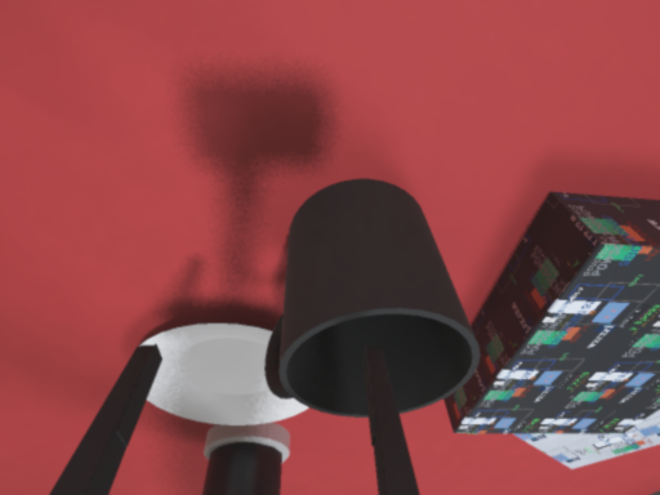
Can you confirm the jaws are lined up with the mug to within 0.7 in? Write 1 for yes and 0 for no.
0
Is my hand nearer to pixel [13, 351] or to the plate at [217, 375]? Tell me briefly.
The plate.
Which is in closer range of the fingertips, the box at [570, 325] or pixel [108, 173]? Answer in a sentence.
It would be pixel [108, 173].
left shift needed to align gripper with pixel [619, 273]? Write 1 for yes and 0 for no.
0
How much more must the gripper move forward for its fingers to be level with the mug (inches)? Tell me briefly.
1 in from the fingertips.
